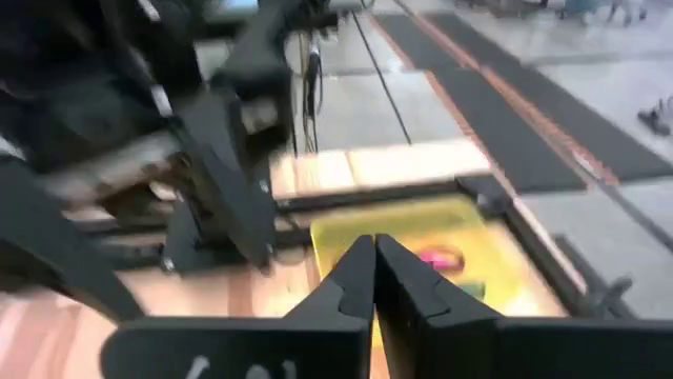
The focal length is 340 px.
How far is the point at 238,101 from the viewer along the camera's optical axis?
0.473 feet

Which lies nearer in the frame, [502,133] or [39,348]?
[39,348]

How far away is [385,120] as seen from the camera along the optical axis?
6.275 feet

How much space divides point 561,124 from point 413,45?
1311mm

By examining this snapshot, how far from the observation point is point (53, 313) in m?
0.340

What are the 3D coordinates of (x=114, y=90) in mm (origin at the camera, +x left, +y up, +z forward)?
(87, 39, 130)

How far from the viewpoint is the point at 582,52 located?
2.775 meters

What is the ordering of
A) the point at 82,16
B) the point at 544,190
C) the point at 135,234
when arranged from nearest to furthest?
1. the point at 82,16
2. the point at 135,234
3. the point at 544,190

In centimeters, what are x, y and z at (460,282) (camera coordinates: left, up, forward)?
(-13.1, -10.0, 37.2)

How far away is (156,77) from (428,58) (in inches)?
106.86

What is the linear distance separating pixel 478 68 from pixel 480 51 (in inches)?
13.88

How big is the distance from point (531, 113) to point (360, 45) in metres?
1.375

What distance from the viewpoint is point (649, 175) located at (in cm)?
166.2

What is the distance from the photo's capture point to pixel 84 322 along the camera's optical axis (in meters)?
0.334

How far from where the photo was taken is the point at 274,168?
0.504 meters

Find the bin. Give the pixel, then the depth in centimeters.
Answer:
(422,227), 41.2 centimeters

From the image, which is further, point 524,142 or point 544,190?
point 524,142

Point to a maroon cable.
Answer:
[440, 256]

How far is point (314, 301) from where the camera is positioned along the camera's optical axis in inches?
2.51
